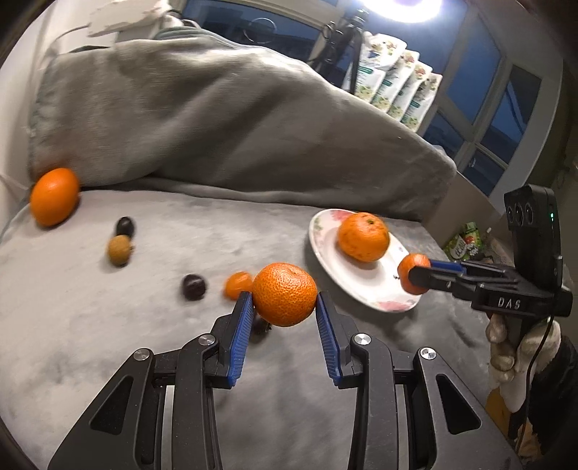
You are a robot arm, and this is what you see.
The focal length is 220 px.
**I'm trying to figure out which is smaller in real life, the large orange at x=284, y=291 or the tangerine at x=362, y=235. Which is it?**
The large orange

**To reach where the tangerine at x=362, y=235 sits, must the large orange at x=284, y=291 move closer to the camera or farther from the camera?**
Farther

